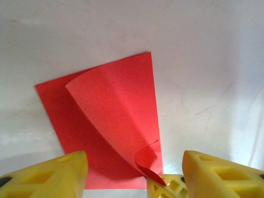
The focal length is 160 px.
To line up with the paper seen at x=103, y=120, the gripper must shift left.
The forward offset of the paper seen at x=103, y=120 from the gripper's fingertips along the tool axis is 5.1 centimeters.
